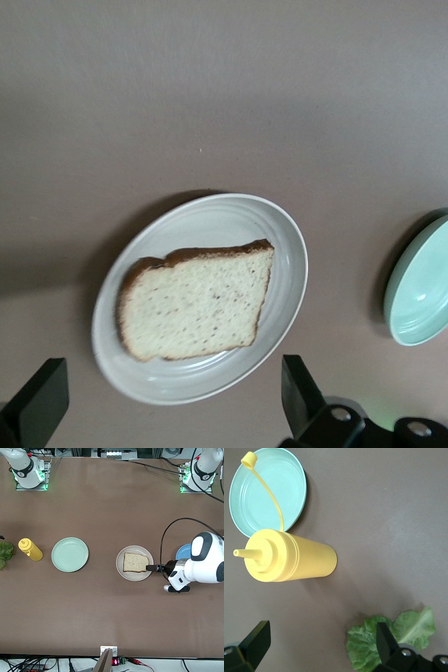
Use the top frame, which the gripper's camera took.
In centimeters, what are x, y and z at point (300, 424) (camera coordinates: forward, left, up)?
(12.1, -2.5, -6.7)

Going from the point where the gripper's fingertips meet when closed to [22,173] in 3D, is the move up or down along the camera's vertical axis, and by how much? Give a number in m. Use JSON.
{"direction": "up", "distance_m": 0.095}

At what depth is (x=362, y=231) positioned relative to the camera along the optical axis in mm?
406

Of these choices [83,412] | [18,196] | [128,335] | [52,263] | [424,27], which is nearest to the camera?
[18,196]

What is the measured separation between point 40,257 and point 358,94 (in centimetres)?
29.8

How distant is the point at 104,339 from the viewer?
0.268 metres

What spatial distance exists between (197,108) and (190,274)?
12.6 centimetres

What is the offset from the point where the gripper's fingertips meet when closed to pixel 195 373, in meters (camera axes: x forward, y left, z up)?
(0.170, 0.005, -0.074)

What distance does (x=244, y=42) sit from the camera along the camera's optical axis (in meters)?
0.260

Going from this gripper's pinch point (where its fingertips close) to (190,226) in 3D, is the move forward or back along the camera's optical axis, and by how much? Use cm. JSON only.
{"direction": "forward", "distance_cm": 11.9}

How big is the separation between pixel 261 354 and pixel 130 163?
23.2cm

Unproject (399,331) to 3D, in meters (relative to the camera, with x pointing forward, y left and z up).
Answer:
(0.498, -0.235, -0.145)

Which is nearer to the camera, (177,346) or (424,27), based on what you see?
(177,346)

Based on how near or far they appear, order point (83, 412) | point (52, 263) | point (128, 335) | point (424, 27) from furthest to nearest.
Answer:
point (424, 27), point (83, 412), point (128, 335), point (52, 263)

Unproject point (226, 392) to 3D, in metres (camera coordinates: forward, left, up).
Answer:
(0.388, -0.002, -0.182)

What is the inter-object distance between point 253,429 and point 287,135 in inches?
13.84

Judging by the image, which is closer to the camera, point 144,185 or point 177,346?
point 144,185

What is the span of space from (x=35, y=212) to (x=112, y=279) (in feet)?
0.231

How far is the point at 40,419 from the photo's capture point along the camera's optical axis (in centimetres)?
11.9

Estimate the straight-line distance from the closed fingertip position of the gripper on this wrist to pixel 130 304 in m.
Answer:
0.115

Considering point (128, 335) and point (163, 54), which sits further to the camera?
point (128, 335)

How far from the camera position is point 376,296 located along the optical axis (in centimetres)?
47.0

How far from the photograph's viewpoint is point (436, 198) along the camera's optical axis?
0.458m

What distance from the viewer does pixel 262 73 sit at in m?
0.276

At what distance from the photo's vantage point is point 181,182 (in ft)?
0.894

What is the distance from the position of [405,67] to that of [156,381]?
36.8 cm

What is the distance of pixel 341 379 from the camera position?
19.75 inches
